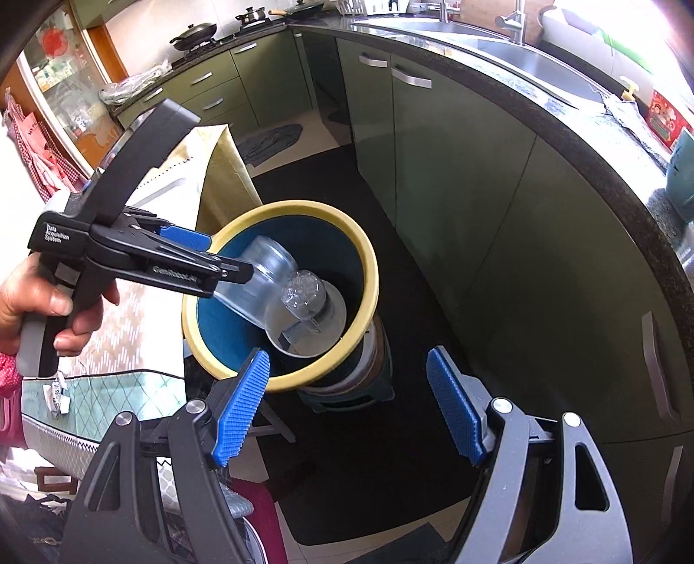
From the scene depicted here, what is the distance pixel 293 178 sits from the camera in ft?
4.316

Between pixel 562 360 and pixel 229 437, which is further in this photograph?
pixel 562 360

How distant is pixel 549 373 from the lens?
336 millimetres

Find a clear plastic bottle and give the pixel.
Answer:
[304, 295]

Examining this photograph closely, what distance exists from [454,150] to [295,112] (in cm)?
162.1

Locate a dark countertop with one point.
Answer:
[586, 130]

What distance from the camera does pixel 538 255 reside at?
0.995 ft

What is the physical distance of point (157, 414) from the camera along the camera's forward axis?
18.3 centimetres

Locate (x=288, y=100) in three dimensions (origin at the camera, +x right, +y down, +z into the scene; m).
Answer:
(-0.381, -1.258, 1.469)

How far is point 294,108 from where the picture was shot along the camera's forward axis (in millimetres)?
1545

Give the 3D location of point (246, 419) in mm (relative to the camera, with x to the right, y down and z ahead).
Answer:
(-35, 47, 82)

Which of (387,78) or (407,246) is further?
(407,246)

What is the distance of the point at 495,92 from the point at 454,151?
0.174 m

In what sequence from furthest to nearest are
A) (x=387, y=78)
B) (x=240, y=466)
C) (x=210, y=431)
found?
(x=240, y=466) > (x=387, y=78) > (x=210, y=431)

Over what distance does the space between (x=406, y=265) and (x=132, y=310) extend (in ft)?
2.794

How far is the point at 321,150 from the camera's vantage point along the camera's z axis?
1.418 m

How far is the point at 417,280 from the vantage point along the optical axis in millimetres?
911

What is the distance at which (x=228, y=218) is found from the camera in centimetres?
60.0

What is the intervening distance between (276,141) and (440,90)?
1.509 m

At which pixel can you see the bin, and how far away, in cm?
(365, 269), 26.8 cm

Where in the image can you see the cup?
[260, 282]
